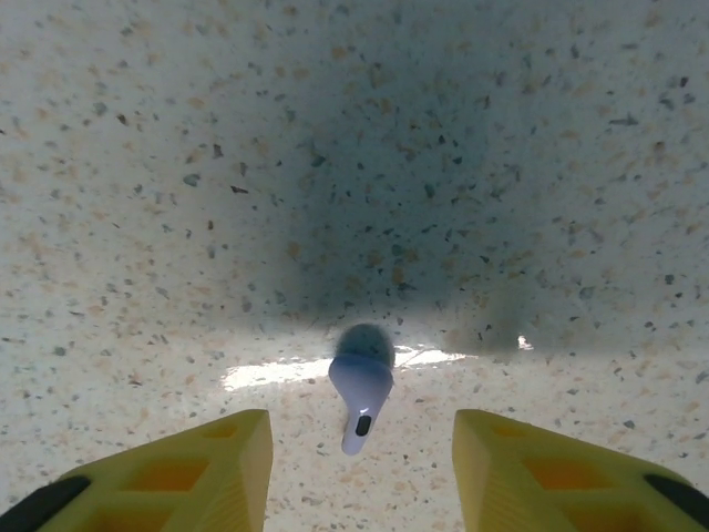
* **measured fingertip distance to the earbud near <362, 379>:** 17 mm
